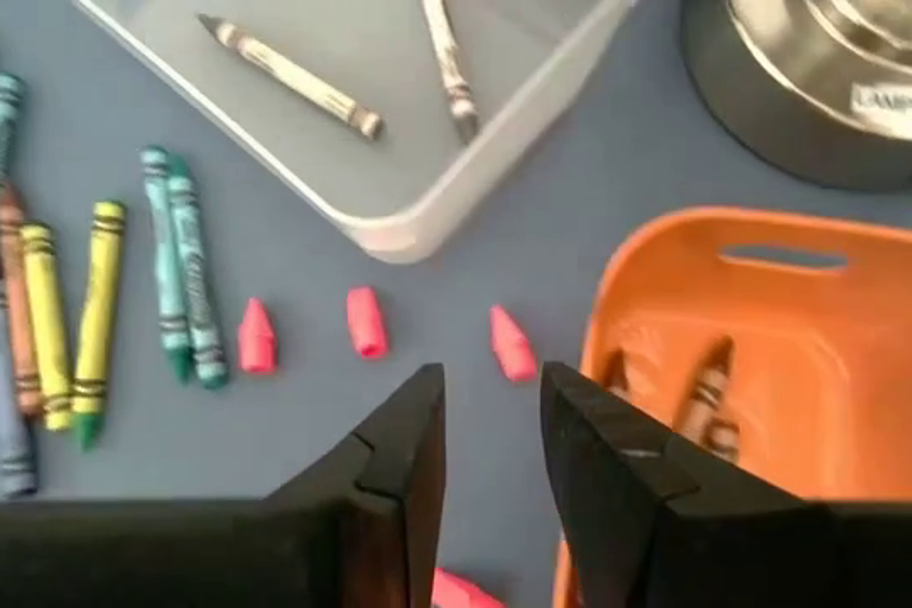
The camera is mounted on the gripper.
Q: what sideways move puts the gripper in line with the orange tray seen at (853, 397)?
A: right: 0.119 meters
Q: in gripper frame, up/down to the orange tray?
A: down: 0.033 meters
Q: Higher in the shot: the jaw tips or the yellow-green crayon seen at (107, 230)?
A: the yellow-green crayon seen at (107, 230)
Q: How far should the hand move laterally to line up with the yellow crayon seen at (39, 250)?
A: left: 0.160 meters
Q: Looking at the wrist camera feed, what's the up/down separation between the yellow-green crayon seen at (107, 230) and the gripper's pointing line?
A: up: 0.009 meters
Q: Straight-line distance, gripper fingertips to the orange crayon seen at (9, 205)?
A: 0.209 meters
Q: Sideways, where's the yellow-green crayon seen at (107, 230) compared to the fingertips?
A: left: 0.135 meters
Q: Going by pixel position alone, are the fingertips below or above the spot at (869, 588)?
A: above
